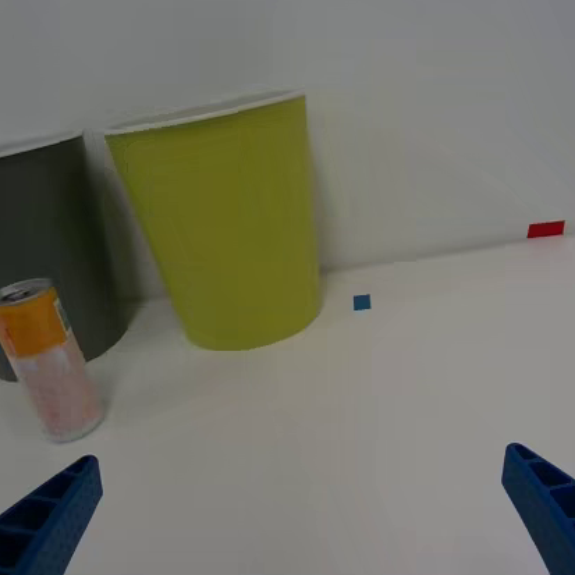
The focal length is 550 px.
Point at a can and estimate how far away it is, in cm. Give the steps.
Position in the image: (32, 326)
Edges: (13, 284), (80, 435)
Apparent size = sqrt((80 - 13)^2 + (435 - 284)^2) = 165 px
Physical size: about 13.6 cm
Depth = focal length * physical size / apparent size = 550 * 13.6 / 165 = 45.3 cm
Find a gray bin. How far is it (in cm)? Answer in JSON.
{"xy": [36, 209], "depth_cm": 51.1}
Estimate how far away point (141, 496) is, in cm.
38.6
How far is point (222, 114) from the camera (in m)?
0.440
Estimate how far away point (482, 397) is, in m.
0.421
